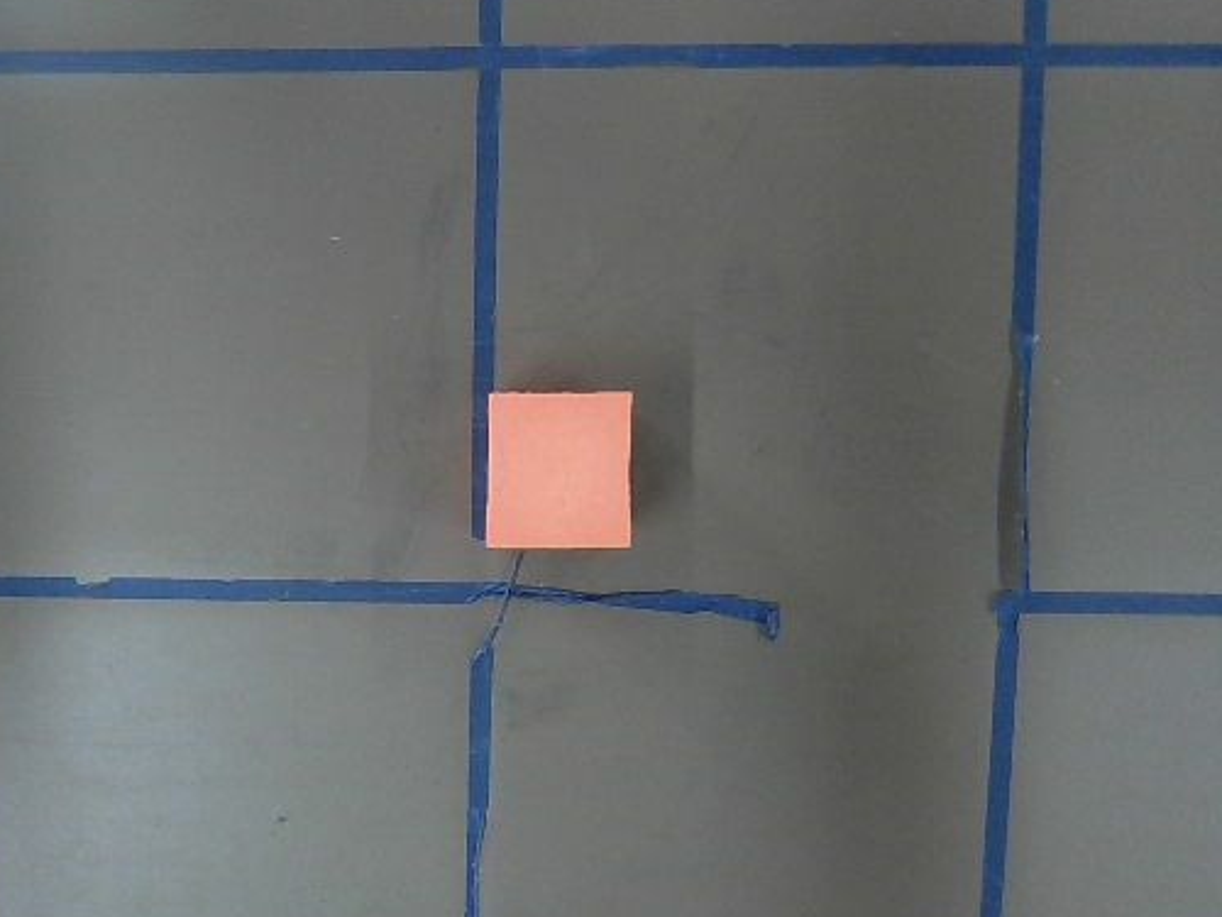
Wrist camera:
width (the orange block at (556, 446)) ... 56 millimeters
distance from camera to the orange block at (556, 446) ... 462 millimeters
